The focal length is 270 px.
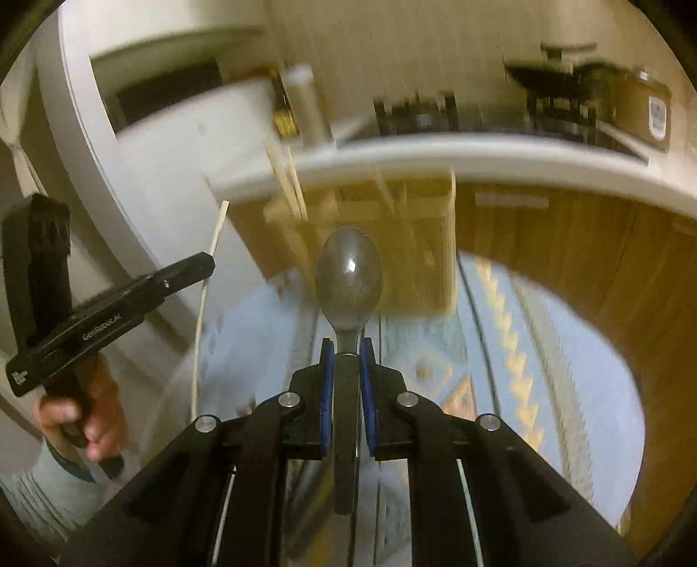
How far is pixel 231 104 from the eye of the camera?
621 millimetres

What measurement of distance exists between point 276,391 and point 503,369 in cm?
24.7

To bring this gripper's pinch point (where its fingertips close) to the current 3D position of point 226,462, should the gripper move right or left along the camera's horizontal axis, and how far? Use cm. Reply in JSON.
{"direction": "left", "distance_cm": 3.6}

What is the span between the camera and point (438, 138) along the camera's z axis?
1.406 ft

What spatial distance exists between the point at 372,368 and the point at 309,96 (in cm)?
58.4

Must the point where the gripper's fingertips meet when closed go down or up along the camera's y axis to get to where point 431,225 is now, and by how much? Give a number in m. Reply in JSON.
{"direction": "up", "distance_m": 0.084}

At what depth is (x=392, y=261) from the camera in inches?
9.84

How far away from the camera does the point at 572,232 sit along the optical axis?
14.99 inches

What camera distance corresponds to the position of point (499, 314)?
0.267 m

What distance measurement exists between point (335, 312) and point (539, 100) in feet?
2.561

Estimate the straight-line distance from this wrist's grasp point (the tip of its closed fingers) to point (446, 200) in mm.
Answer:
141

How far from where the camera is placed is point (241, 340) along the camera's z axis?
35.8 cm

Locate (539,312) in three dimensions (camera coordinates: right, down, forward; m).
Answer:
(0.220, 0.032, 0.249)

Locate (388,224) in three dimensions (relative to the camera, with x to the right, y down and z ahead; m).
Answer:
(0.034, -0.050, 0.219)

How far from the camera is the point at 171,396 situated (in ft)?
1.031

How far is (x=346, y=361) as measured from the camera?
10.1 centimetres

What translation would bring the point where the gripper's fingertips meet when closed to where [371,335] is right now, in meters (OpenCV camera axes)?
(0.027, 0.023, 0.175)

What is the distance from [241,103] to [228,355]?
0.756m

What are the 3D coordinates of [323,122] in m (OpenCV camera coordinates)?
(-0.052, -0.361, 0.522)

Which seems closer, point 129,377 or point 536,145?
point 536,145

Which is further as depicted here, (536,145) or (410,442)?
(536,145)

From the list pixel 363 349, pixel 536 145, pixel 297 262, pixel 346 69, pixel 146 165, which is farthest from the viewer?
pixel 346 69

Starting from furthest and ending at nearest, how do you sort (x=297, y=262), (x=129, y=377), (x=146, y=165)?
(x=129, y=377), (x=146, y=165), (x=297, y=262)

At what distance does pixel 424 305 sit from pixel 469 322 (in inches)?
2.20

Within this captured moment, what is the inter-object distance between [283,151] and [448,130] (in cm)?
45.6

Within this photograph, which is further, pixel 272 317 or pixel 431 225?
pixel 272 317

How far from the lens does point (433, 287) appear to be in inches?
10.34
